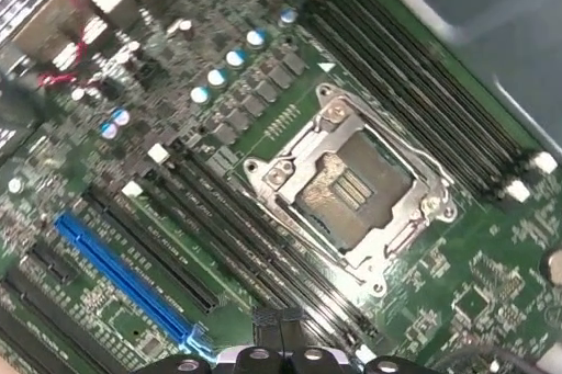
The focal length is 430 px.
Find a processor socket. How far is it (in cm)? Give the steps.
Location: (349, 185)
Opposite edges: (297, 135), (412, 242)
Apparent size = √((412 - 297)² + (242 - 135)²) = 157 px
True size ≈ 8.3 cm
Depth = focal length · true size / apparent size = 430 · 8.3 / 157 = 22.7 cm
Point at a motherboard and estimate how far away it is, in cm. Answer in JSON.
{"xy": [271, 142], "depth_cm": 23.0}
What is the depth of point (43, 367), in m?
0.223
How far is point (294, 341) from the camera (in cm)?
12.5
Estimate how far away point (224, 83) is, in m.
0.224
